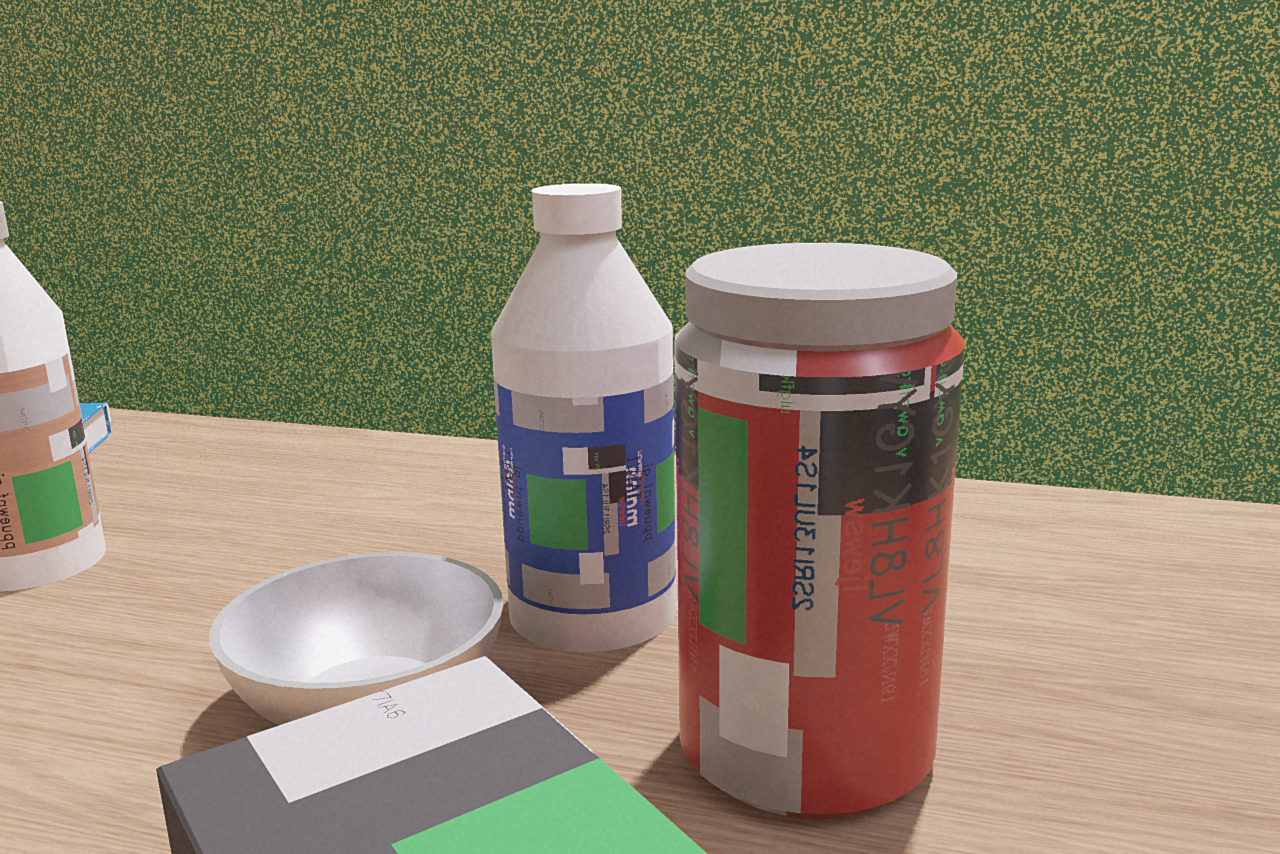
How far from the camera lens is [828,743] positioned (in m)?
0.303

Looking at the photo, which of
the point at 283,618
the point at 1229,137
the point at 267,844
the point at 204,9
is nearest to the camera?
the point at 267,844

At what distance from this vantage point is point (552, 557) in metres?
0.398

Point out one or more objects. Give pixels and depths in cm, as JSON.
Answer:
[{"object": "jar", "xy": [814, 520], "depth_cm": 28.3}, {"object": "bottle", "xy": [585, 434], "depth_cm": 38.2}]

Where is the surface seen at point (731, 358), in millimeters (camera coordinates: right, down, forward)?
(23, -17, 282)

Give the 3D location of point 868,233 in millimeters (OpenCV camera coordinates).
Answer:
(152, -129, 762)

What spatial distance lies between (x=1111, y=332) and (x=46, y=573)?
621 mm

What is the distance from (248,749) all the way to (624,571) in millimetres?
197

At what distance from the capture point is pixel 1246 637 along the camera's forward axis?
0.407 meters

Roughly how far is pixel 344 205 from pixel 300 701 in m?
0.609

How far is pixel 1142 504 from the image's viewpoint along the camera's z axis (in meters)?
0.524

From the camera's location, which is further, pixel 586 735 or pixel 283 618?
pixel 283 618

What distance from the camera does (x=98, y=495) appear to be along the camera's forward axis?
0.563 metres

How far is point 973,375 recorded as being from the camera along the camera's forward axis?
2.530 ft

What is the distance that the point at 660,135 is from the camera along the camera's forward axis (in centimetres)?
78.2

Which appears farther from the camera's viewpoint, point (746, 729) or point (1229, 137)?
point (1229, 137)

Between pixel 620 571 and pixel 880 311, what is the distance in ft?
0.538

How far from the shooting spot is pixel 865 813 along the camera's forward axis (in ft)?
1.048
